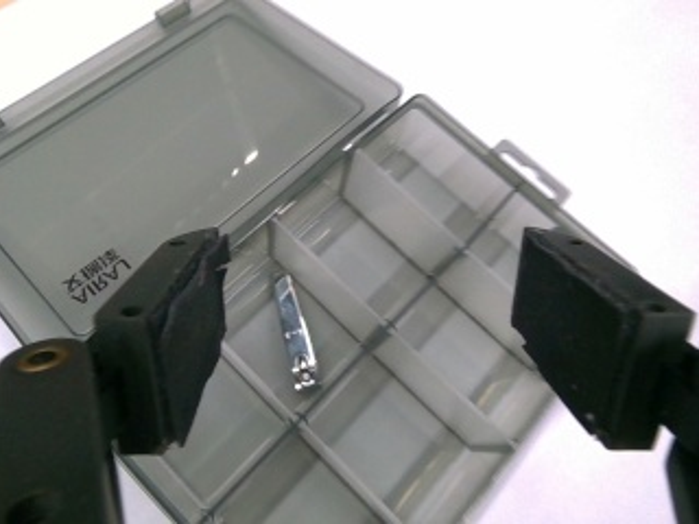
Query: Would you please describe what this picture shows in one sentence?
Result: An open, see-through grey plastic box with divided compartments holds a shiny metal nail clipper, with black gripper jaws visible on both sides.
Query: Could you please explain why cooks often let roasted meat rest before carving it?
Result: Resting helps the meat hold on to its juices, so less runs out when it is carved.
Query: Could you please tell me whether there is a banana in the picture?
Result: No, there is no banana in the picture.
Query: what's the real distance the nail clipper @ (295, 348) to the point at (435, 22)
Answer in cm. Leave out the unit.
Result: 22.5
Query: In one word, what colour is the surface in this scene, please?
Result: White
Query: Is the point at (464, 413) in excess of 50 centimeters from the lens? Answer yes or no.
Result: No
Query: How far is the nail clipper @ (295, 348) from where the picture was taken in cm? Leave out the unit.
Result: 20.9
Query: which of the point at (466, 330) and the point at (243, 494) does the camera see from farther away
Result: point at (466, 330)
